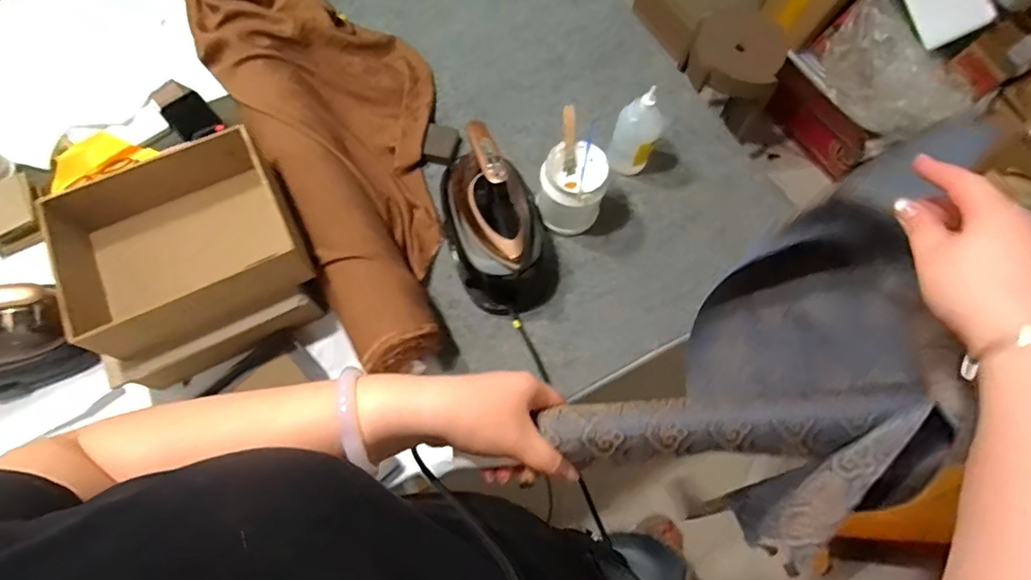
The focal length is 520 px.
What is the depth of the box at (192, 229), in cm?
75.8
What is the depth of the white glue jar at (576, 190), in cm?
90.9
